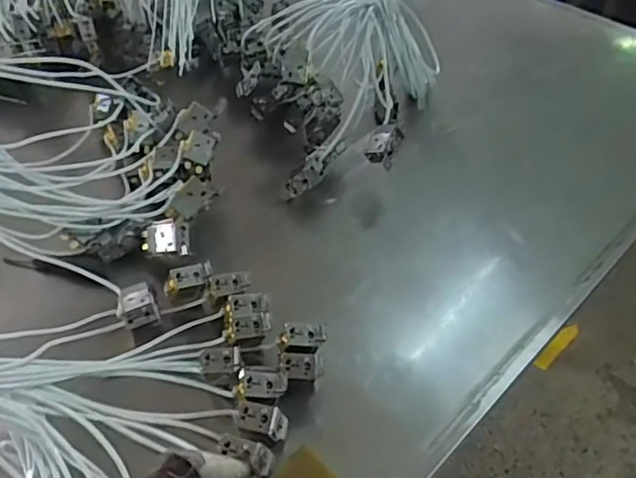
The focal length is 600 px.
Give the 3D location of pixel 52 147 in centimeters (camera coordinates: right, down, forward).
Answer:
(-42.0, -14.4, 94.7)

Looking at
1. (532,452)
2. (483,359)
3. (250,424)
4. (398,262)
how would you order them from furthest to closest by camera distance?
(532,452)
(398,262)
(483,359)
(250,424)

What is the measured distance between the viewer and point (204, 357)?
54.2cm

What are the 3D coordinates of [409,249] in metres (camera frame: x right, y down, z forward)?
(0.110, 0.013, 0.722)

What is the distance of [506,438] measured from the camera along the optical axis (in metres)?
1.390

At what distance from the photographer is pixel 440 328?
2.212 ft

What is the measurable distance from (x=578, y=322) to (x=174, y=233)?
50.45 inches

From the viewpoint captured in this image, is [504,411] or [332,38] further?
[504,411]

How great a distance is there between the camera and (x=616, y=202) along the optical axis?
3.565ft

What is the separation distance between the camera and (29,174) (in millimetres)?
675

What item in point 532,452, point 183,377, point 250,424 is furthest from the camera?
point 532,452

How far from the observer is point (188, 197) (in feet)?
2.226

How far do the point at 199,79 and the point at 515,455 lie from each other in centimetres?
106.3

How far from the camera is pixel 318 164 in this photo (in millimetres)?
759

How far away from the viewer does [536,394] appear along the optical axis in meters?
1.480

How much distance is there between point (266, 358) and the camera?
615 millimetres

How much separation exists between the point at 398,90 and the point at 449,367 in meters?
0.422

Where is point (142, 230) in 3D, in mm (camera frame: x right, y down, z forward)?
(-199, -9, 682)

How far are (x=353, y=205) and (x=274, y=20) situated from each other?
1.111 ft

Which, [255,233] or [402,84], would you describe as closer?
[255,233]

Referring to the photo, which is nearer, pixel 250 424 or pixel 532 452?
pixel 250 424

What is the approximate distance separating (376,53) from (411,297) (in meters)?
0.331

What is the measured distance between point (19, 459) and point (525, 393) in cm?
125.7
